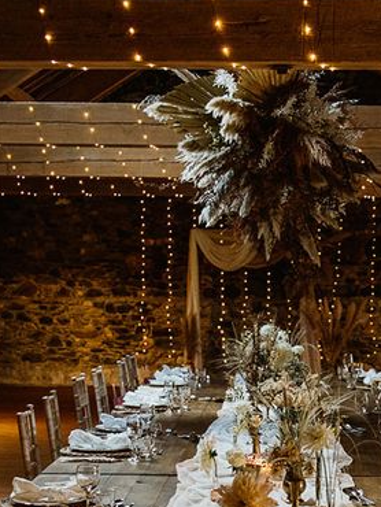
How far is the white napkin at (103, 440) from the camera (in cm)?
480.9
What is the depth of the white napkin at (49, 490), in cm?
363.3
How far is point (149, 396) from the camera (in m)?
6.81
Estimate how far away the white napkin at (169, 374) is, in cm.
791.8
